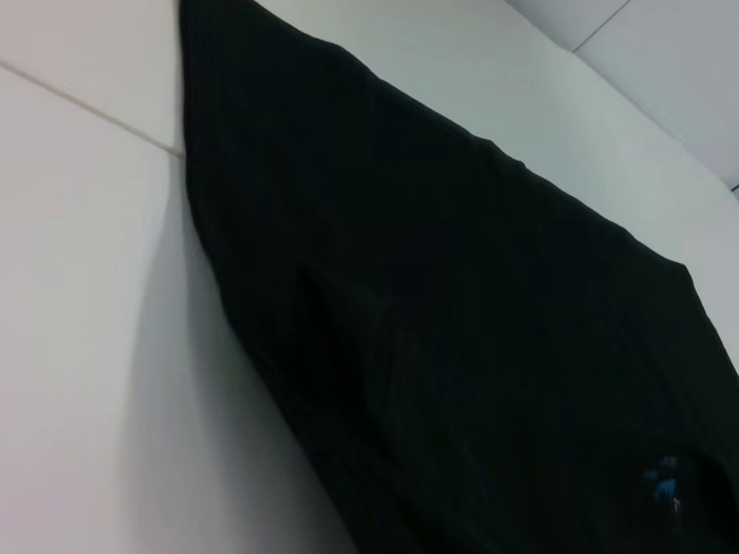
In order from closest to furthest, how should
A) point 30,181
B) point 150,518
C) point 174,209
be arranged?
point 150,518 < point 30,181 < point 174,209

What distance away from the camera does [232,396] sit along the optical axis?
0.255 metres

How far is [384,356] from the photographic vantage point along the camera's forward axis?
12.22 inches

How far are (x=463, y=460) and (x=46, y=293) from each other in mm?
176

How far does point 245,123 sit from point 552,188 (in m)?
0.303

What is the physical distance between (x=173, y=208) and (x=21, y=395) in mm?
106

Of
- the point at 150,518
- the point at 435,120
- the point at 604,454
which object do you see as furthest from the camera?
the point at 435,120

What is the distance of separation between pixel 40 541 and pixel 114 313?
0.258 ft

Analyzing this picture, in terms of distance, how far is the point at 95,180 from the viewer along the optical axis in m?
0.273

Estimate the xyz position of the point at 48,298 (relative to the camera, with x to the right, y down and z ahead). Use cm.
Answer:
(-10.0, 0.7, 23.0)

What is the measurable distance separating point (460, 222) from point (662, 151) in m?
0.624

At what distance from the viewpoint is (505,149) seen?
579 mm

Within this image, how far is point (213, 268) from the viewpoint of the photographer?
0.913 ft

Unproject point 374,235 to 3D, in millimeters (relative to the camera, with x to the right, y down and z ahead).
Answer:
(3, -21, 368)

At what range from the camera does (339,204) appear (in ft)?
1.187

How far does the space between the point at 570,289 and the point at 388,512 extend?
27.2 cm

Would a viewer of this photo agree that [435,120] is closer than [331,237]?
No

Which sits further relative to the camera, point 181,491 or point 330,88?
point 330,88

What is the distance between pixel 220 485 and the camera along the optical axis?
0.758 feet

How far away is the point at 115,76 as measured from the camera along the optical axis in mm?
315

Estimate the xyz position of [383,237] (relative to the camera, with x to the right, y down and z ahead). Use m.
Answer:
(0.007, -0.020, 0.373)

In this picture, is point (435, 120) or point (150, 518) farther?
point (435, 120)

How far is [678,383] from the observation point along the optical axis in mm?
518
